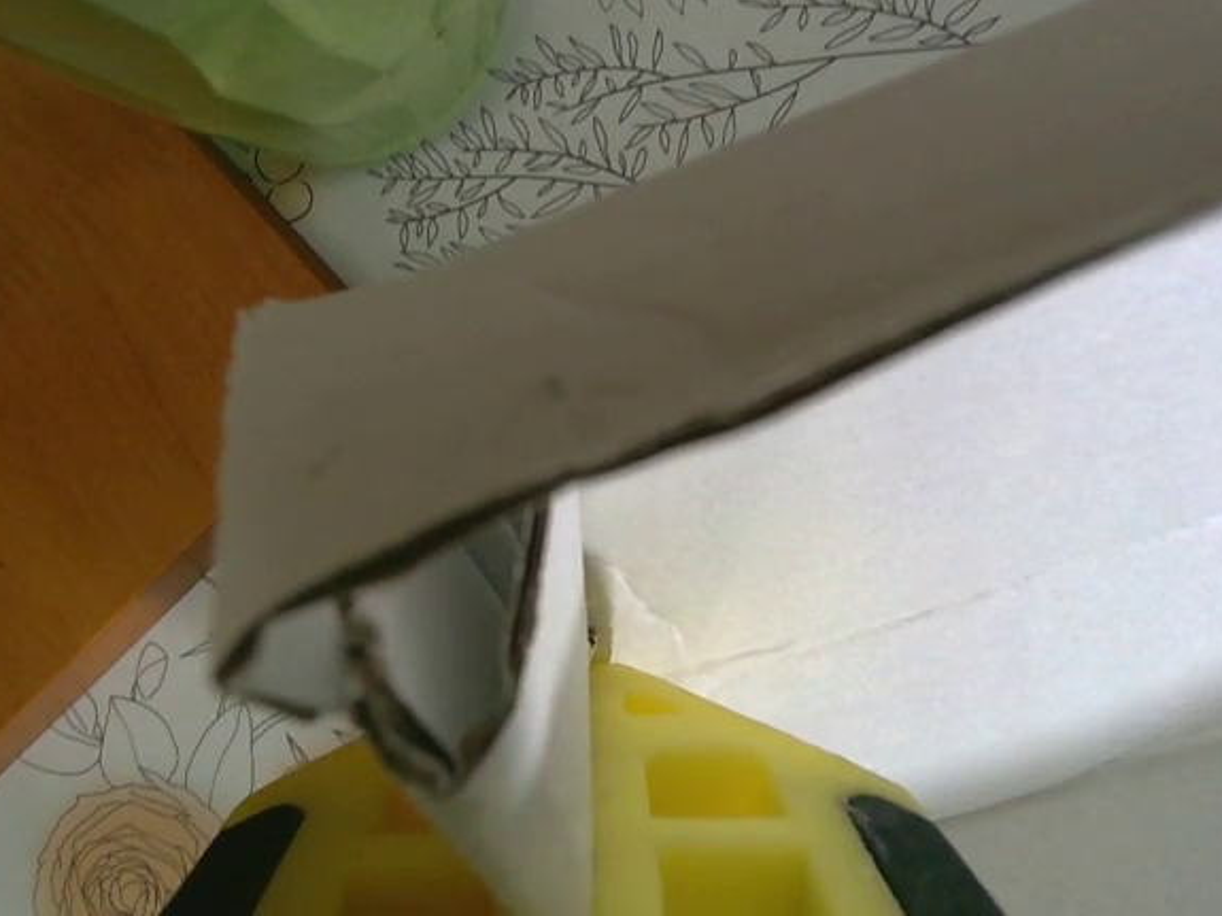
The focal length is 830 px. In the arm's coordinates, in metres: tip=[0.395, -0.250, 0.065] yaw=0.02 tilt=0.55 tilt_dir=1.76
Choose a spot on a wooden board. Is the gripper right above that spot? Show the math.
Wooden board: pixel (69, 251)
Spot straight below the gripper: (595, 653)
Error right in the image ≈ -0.086 m
Error up in the image ≈ 0.065 m
Image right, in the arm's axes = (cos(yaw), sin(yaw)) = (cos(0.02), sin(0.02)) = (1.000, 0.020)
Image up, in the arm's axes = (-sin(yaw), cos(yaw)) = (-0.020, 1.000)
Move = error right * image right + error up * image up = -0.086 * (1.000, 0.020) + 0.065 * (-0.020, 1.000) = (-0.087, 0.063) m
Goal = tip + move = (0.395, -0.250) + (-0.087, 0.063) = (0.308, -0.187) m
Length of the move = sqrt((-0.087)^2 + 0.063^2) = 0.107 m
Lined up (within 0.02 m)? 0.107 >= 0.02, so no
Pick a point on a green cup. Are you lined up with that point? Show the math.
Green cup: pixel (319, 28)
Spot straight below the gripper: (595, 653)
Error right in the image ≈ -0.026 m
Error up in the image ≈ 0.077 m
Image right, in the arm's axes = (cos(yaw), sin(yaw)) = (cos(0.02), sin(0.02)) = (1.000, 0.020)
Image up, in the arm's axes = (-sin(yaw), cos(yaw)) = (-0.020, 1.000)
Move = error right * image right + error up * image up = -0.026 * (1.000, 0.020) + 0.077 * (-0.020, 1.000) = (-0.028, 0.076) m
Goal = tip + move = (0.395, -0.250) + (-0.028, 0.076) = (0.367, -0.174) m
Length of the move = sqrt((-0.028)^2 + 0.076^2) = 0.081 m
Lined up (within 0.02 m)? 0.081 >= 0.02, so no
